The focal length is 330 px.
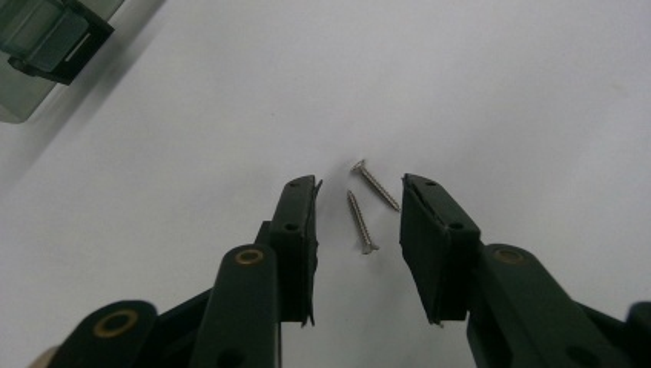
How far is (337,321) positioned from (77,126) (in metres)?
0.12

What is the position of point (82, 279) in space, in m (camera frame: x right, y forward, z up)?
(-0.093, 0.127, -0.037)

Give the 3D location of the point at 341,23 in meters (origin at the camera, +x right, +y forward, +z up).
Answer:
(0.006, 0.127, 0.062)

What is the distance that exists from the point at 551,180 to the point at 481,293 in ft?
0.28

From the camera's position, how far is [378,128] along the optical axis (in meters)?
0.13

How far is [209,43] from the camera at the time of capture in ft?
0.41

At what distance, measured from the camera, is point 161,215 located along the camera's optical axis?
12.7 centimetres

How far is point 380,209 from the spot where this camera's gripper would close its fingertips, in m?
0.02

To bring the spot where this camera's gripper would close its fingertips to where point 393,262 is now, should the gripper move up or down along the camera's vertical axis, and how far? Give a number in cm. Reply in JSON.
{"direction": "down", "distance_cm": 2.3}

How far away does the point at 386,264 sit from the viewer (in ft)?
0.42

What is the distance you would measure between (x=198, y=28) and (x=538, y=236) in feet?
0.51

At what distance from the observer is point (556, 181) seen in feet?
0.43

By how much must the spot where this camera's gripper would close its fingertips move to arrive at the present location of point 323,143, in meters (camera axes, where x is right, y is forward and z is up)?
(-0.011, 0.014, 0.023)

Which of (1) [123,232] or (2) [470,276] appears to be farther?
(1) [123,232]

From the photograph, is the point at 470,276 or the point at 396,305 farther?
the point at 396,305

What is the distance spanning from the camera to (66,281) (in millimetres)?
127

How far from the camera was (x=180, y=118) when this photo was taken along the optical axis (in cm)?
12.6

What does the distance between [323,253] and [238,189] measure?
41mm

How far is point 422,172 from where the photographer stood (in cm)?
12.9

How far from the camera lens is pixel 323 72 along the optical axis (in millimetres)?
127

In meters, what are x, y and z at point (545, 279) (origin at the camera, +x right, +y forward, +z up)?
(0.042, 0.063, -0.018)

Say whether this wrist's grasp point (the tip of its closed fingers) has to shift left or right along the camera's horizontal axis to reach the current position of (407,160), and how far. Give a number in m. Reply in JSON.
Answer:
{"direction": "right", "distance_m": 0.022}

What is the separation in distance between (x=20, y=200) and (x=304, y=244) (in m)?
0.12

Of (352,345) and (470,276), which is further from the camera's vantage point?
(352,345)

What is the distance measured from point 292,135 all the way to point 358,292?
2.58 inches
